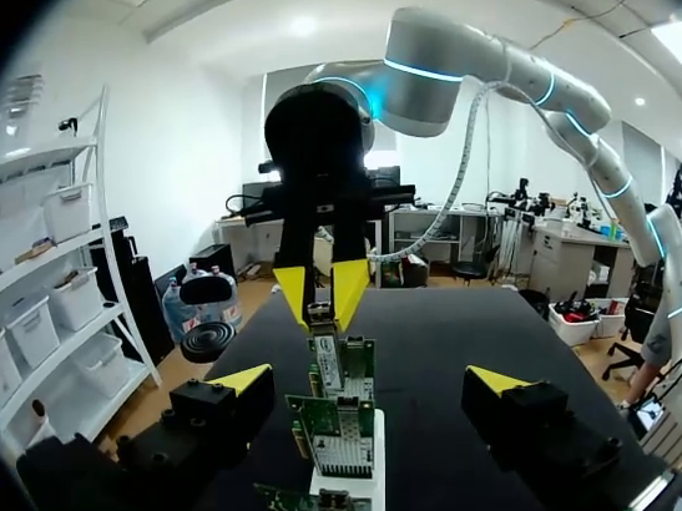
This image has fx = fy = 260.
the optical module at column 321, row 324 / the point at column 413, row 263 distance	7 ft
shallower of the optical module at column 321, row 324 and the point at column 413, row 263	the optical module at column 321, row 324
3D dist the point at column 180, row 262 to the point at column 233, row 104	7 ft
